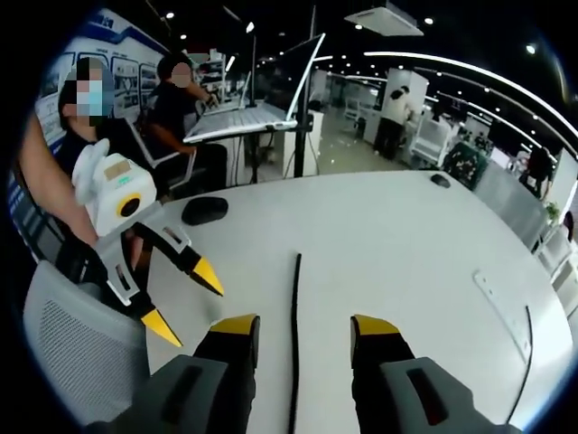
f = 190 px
Q: Which is more close to camera, the point at column 233, row 194 or the point at column 407, row 188?
A: the point at column 233, row 194
B: the point at column 407, row 188
A: A
Q: Range to the point at column 327, row 166?
A: 1638 mm
B: 2456 mm
A: B
Q: Is the point at column 341, row 375 further away from the camera than the point at column 275, row 119?
A: Yes
B: No
A: B
